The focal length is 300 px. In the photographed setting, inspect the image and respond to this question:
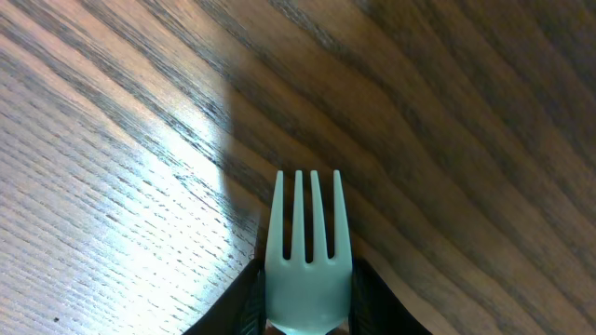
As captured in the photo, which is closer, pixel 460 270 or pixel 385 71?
pixel 385 71

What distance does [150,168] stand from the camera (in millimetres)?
84

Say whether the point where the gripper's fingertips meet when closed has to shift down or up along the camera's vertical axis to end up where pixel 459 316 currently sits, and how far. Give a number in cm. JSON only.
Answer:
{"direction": "down", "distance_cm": 1.9}

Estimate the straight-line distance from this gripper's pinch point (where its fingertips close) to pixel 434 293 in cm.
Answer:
4.7

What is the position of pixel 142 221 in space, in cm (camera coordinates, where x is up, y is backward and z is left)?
(-1.6, -9.0, 4.8)

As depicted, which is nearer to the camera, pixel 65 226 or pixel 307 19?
pixel 307 19

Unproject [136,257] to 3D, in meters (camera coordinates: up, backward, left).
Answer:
(-0.028, -0.095, 0.052)

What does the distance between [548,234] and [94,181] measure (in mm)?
136

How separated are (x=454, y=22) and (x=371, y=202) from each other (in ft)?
0.164

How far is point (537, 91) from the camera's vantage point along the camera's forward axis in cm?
7.7

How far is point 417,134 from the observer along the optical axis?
81 millimetres

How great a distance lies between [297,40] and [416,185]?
51mm

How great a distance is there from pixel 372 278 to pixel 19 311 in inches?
4.71

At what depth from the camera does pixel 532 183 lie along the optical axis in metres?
0.086

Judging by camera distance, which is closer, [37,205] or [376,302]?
[376,302]

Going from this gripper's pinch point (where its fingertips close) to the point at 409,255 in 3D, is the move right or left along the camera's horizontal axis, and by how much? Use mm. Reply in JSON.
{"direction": "right", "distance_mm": 35}

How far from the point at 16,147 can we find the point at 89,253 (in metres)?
0.037

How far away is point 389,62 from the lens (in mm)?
74

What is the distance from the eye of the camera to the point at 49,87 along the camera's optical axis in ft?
0.249

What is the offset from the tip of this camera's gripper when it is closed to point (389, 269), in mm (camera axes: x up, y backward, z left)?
(1, -2, -29)

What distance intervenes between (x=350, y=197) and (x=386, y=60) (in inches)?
1.49

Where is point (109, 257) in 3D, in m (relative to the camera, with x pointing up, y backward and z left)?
(-0.028, -0.095, 0.061)

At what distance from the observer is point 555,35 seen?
0.072 meters

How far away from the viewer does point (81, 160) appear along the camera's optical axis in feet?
0.272

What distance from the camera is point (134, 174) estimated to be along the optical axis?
84 millimetres
